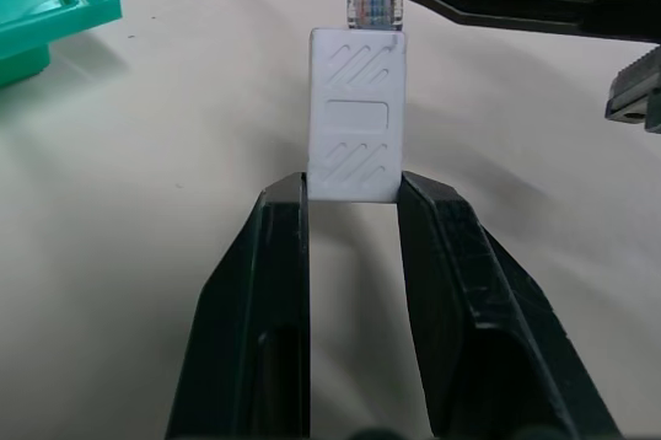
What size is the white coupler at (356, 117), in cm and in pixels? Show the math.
True size ≈ 3.4 cm
Endpoints: (355, 200), (358, 30)
Size in pixels = √((358 − 355)² + (200 − 30)²) = 170 px
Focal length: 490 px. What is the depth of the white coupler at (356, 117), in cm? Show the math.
Depth = focal length × true size / size in pixels = 490 × 3.4 / 170 = 9.8 cm
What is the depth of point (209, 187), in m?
0.134
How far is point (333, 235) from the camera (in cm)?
12.2
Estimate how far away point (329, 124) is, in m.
0.097
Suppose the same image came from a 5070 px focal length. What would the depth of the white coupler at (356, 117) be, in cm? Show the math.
Depth = focal length × true size / size in pixels = 5070 × 3.4 / 170 = 101.4 cm
